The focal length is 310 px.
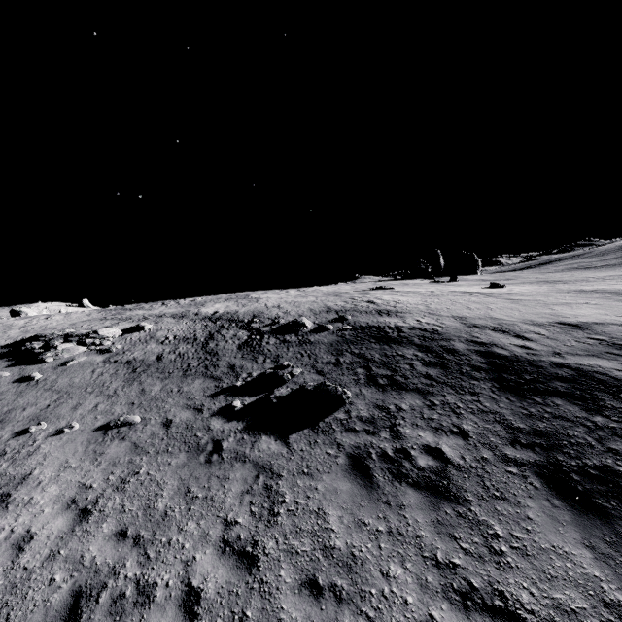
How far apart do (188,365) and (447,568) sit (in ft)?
41.0

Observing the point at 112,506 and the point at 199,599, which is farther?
the point at 112,506

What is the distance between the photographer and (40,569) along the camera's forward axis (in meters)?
5.84

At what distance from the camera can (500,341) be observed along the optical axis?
13.7m

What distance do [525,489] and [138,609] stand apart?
7.40m

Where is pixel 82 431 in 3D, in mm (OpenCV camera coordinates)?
(-7400, 3912, 10055)

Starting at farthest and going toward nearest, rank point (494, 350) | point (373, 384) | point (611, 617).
point (494, 350)
point (373, 384)
point (611, 617)

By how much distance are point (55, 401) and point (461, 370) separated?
15507mm

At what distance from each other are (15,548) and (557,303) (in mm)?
26288

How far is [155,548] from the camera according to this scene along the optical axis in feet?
19.9

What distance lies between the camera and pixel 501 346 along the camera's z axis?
1317cm

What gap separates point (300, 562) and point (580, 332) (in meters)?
15.2

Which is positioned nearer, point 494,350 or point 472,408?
point 472,408

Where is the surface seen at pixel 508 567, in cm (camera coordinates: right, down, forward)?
(319, 413, 501)

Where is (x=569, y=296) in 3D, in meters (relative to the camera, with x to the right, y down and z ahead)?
(19.06, -1.04, 22.97)

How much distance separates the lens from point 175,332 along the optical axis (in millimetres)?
19484

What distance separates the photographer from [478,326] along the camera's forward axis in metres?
16.1

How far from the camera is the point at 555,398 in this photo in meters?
9.18

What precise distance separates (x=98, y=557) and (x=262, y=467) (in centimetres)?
354

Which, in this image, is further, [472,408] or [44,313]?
[44,313]

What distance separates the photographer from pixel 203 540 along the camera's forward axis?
20.1ft

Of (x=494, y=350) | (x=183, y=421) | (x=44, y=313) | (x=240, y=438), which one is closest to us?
(x=240, y=438)

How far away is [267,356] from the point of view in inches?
592
